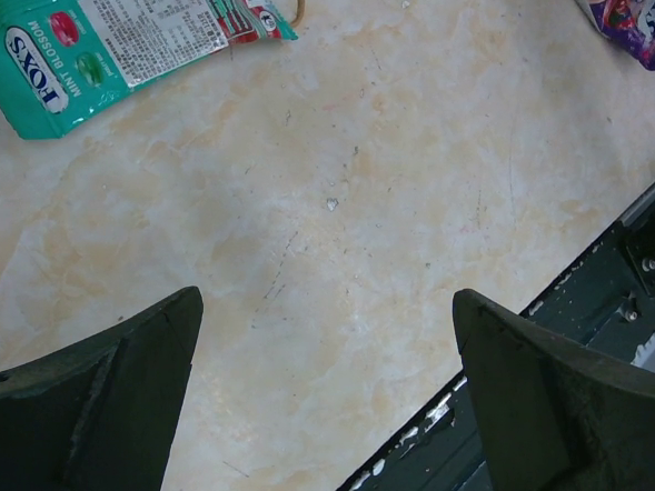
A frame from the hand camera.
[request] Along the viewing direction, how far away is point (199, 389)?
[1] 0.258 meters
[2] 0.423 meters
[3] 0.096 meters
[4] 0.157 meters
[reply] [1] 0.258 meters
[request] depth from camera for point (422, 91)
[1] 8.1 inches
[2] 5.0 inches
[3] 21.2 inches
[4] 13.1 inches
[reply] [4] 13.1 inches
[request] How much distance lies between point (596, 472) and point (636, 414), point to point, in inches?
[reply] 0.6 inches
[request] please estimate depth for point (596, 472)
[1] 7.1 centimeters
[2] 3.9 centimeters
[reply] [1] 7.1 centimeters
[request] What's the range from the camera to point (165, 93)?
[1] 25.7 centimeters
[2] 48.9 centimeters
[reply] [1] 25.7 centimeters
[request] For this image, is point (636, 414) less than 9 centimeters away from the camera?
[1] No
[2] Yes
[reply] [2] Yes
